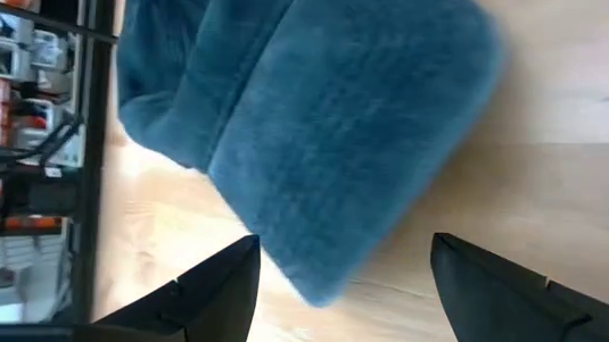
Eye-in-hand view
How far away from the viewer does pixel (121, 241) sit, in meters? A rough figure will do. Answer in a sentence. Pixel (121, 241) sits 0.39 meters from the camera.
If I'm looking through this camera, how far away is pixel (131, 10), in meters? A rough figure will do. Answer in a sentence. Relative to the camera, pixel (131, 10) sits at a depth of 0.22 meters.
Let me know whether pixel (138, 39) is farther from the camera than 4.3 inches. yes
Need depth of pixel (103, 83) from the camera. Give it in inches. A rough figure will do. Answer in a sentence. Pixel (103, 83) sits 17 inches from the camera.
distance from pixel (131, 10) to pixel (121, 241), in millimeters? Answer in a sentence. The segment joining pixel (131, 10) and pixel (121, 241) has a length of 254 millimeters.
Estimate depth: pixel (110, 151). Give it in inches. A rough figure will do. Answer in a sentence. The camera is separated from pixel (110, 151) by 17 inches.
